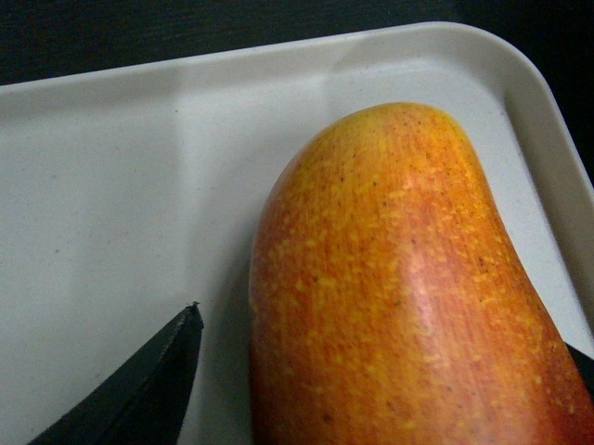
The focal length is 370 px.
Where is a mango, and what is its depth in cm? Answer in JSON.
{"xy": [403, 329], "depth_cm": 5.6}
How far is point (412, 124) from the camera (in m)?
0.072
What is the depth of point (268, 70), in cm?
12.2
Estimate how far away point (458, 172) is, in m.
0.069
